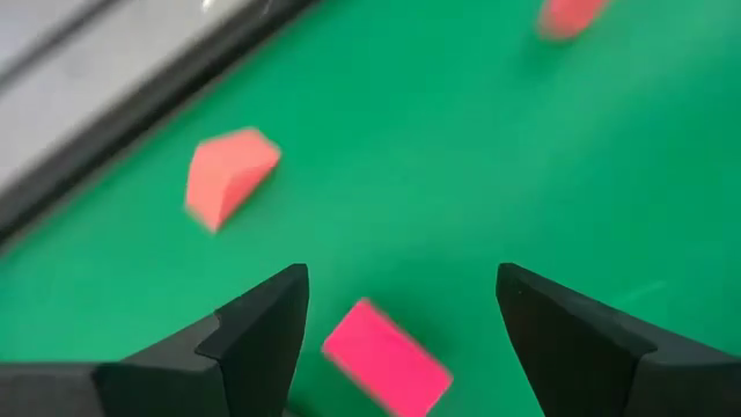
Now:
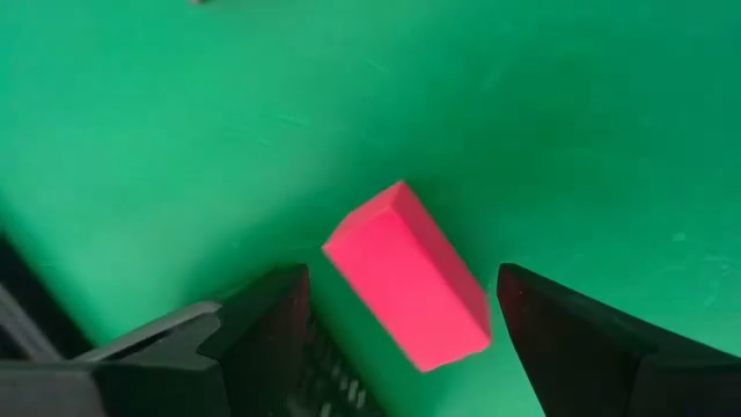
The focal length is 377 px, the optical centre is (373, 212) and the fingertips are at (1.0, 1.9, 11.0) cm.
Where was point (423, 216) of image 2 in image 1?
[386, 318]
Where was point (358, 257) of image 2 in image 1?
[350, 345]
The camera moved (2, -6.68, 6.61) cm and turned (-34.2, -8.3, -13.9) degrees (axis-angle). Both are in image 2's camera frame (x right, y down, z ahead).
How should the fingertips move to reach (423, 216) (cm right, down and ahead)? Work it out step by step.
Same point in image 1: (386, 318)
Lens distortion: small
Corrected for the turn = (386, 318) rotated by (34.2, 8.3, 13.9) degrees = (445, 95)
Shift in y = 95 - 216 = -121 px
Pixels from centre = 95 - 212 = -117 px
Depth = (focal length * move down - pixels from centre * move ahead) / shift = (377 * (-6.68) - (-117) * 6.61) / (-121) = (-2518.36 - (-773.37)) / (-121) = -1744.99 / (-121) = 14.4 cm
Right of the camera = (x - centre x) * depth / focal length = (423 - 373) * 14.4 / 377 = 1.9 cm
Down from the camera = (y - centre y) * depth / focal length = (216 - 212) * 14.4 / 377 = 0.2 cm
From the fingertips = (right, down, depth) - fingertips = (1.9, 0.2, 14.4) - (1.0, 1.9, 11.0) = (0.9, -1.7, 3.4) cm
Between the fingers? no
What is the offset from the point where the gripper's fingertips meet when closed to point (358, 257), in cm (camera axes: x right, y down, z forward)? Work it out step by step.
Same point in image 1: (350, 345)
Lens distortion: small
Corrected for the turn = (350, 345) rotated by (34.2, 8.3, 13.9) degrees = (403, 112)
Shift in y = 112 - 257 = -145 px
Pixels from centre = 112 - 212 = -100 px
Depth = (focal length * move down - pixels from centre * move ahead) / shift = (377 * (-6.68) - (-100) * 6.61) / (-145) = (-2518.36 - (-661)) / (-145) = -1857.36 / (-145) = 12.8 cm
Right of the camera = (x - centre x) * depth / focal length = (358 - 373) * 12.8 / 377 = -0.5 cm
Down from the camera = (y - centre y) * depth / focal length = (257 - 212) * 12.8 / 377 = 1.5 cm
From the fingertips = (right, down, depth) - fingertips = (-0.5, 1.5, 12.8) - (1.0, 1.9, 11.0) = (-1.5, -0.4, 1.8) cm
Between the fingers? no
